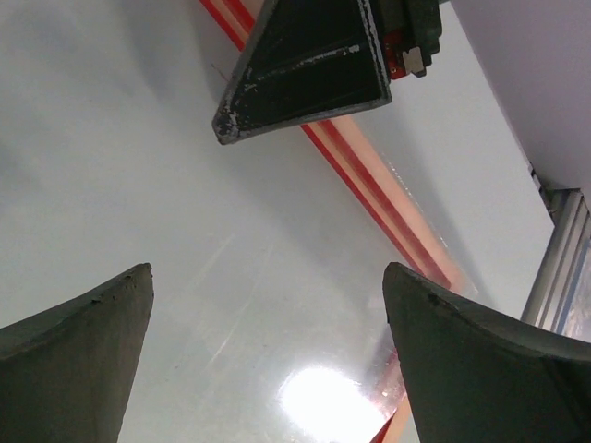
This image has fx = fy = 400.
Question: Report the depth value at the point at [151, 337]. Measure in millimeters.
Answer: approx. 192 mm

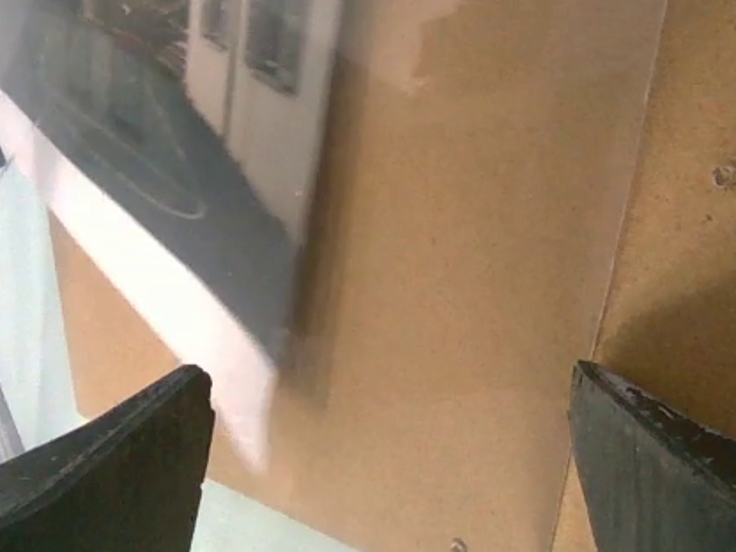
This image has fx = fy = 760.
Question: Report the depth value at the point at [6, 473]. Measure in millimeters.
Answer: approx. 93 mm

